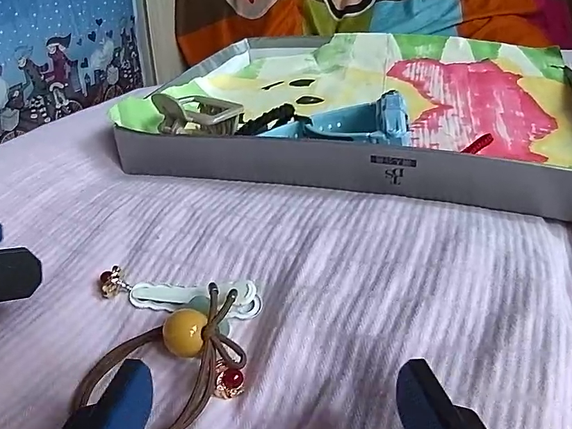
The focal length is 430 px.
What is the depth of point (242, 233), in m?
0.202
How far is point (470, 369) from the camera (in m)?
0.125
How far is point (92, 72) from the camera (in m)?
0.990
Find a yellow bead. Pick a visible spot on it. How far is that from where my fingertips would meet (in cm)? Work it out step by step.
Where the fingertips would meet: at (273, 374), depth ≈ 12.9 cm
Yellow bead: at (183, 338), depth ≈ 15.1 cm
Forward = object depth - fingertip depth = 15.1 - 12.9 = 2.2 cm
Right of the fingertips ≈ -3.2 cm
Down from the fingertips ≈ -0.7 cm
Total distance = sqrt(forward^2 + right^2 + down^2) = sqrt(2.2^2 + (-3.2)^2 + (-0.7)^2) = 3.9 cm
